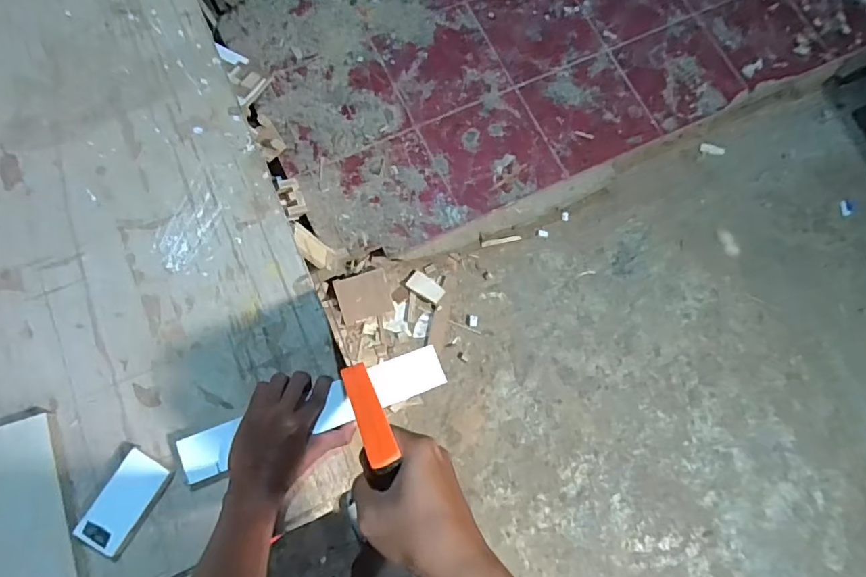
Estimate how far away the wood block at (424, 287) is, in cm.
130.6
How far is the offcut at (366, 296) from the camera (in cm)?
127.3
